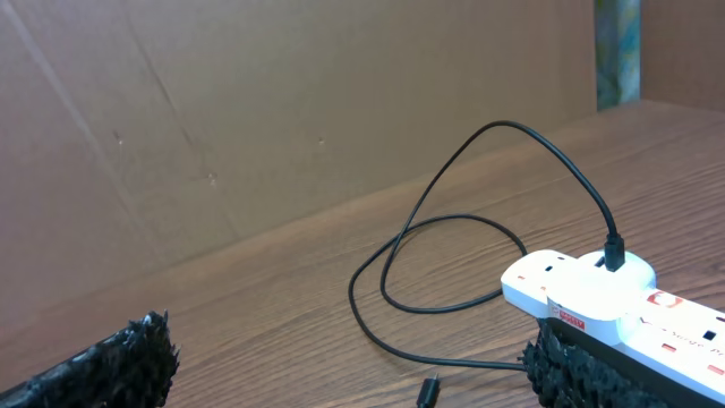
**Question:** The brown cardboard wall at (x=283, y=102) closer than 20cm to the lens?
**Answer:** nope

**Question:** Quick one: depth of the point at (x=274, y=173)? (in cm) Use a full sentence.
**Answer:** In this image, the depth of the point at (x=274, y=173) is roughly 61.6cm.

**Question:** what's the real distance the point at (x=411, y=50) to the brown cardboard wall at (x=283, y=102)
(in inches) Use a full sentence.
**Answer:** A string stretched from the point at (x=411, y=50) to the brown cardboard wall at (x=283, y=102) would measure 8.5in.

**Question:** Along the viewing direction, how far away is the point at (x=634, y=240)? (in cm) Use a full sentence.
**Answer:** From the lens, the point at (x=634, y=240) is about 34.9cm away.

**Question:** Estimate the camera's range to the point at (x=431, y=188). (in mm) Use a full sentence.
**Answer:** Along the camera's viewing axis, the point at (x=431, y=188) is 545mm out.

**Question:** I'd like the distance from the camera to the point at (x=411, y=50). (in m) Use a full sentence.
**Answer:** The distance between the lens and the point at (x=411, y=50) is 0.570m.

